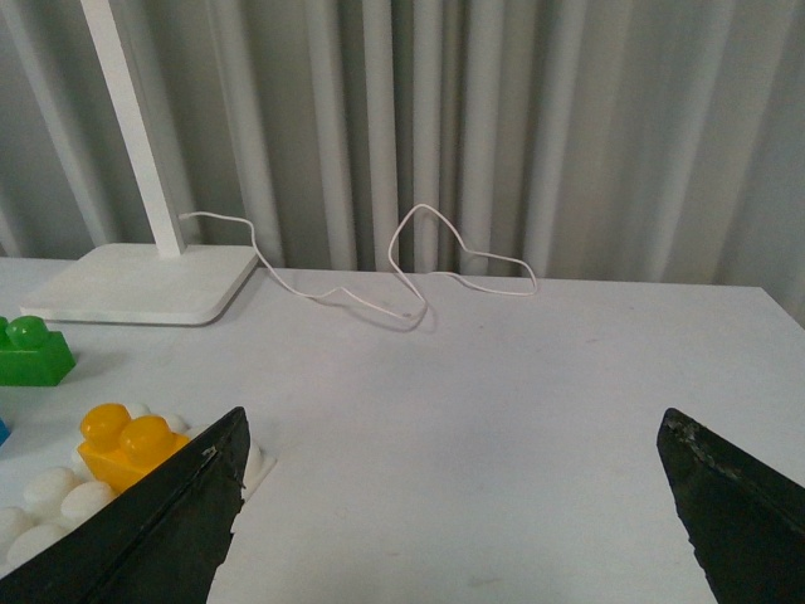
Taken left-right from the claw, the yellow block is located 6.7 inches to the left.
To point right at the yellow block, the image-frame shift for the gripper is down.
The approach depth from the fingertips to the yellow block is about 5.1 inches.
